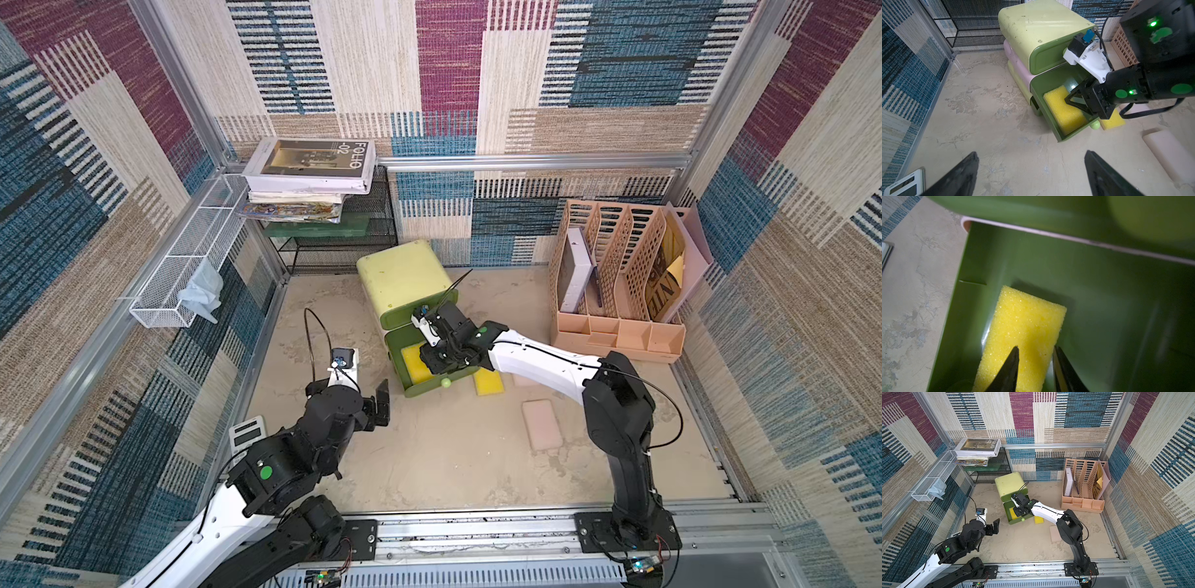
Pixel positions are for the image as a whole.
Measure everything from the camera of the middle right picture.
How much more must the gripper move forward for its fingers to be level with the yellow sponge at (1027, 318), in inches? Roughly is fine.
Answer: 1
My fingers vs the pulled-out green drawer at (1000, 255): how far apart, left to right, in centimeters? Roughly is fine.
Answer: 4 to the left
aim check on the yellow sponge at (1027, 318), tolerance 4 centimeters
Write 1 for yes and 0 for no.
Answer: 1
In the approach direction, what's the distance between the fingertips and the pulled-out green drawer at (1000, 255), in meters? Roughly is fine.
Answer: 0.07
